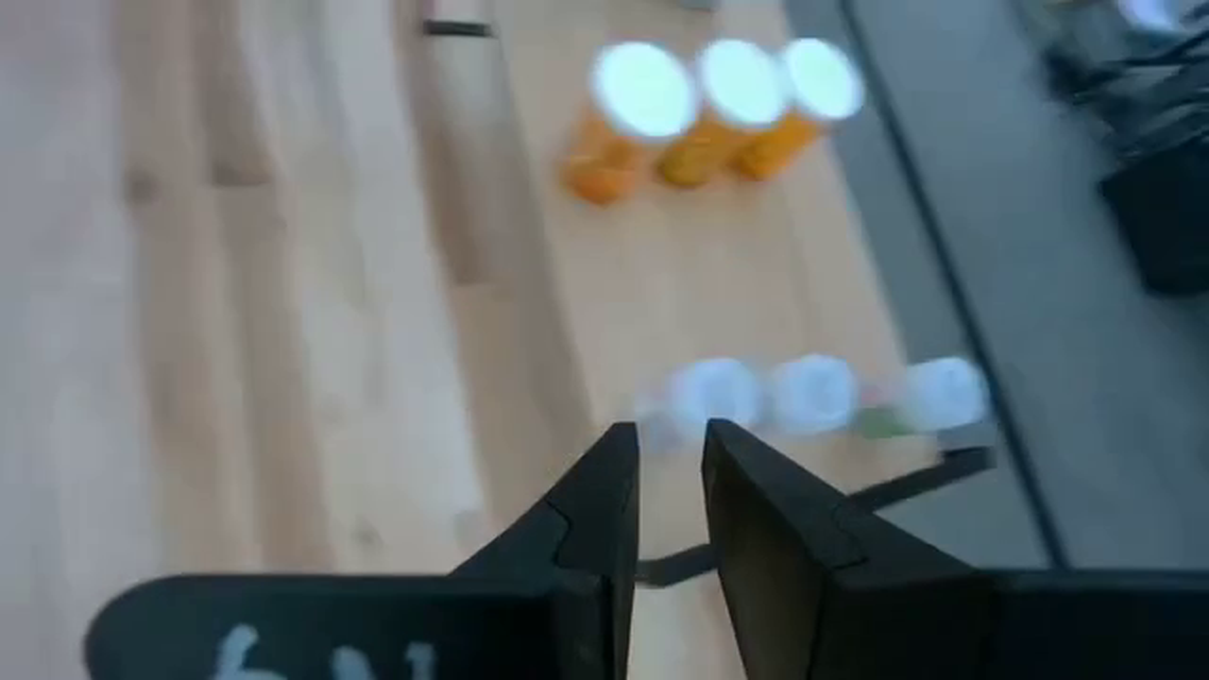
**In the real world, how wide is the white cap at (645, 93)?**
4.7 centimetres

